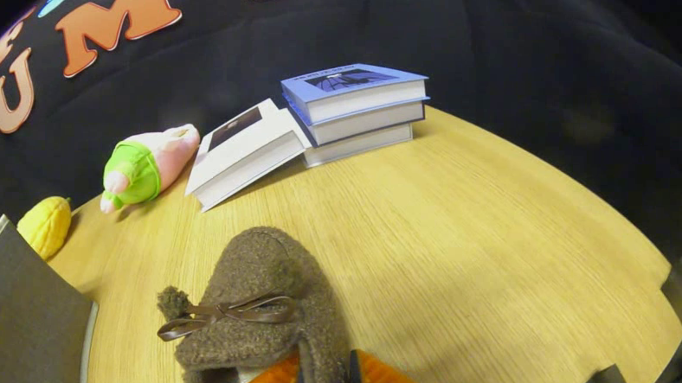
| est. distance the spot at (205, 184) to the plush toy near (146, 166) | 13.5 cm |
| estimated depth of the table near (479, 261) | 18.7 cm |
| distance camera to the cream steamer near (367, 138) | no cream steamer in view |
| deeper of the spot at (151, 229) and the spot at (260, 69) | the spot at (260, 69) |
